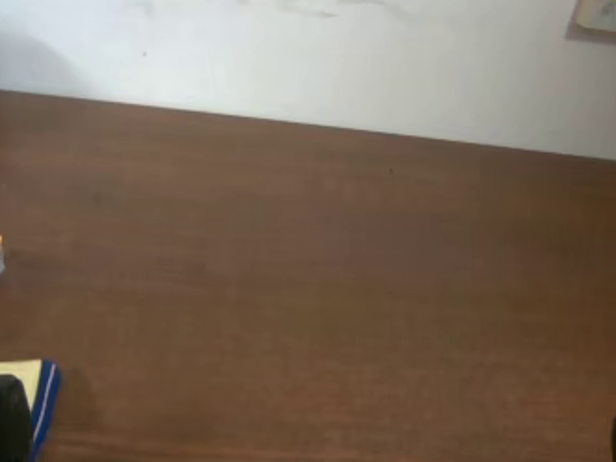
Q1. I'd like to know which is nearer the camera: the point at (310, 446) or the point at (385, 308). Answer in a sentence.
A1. The closer one is the point at (310, 446).

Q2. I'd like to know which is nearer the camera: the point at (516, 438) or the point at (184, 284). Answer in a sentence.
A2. The closer one is the point at (516, 438).

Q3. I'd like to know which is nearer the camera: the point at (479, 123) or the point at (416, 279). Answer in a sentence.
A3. The closer one is the point at (416, 279).

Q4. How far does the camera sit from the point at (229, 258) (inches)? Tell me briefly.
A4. Depth: 16.3 inches.

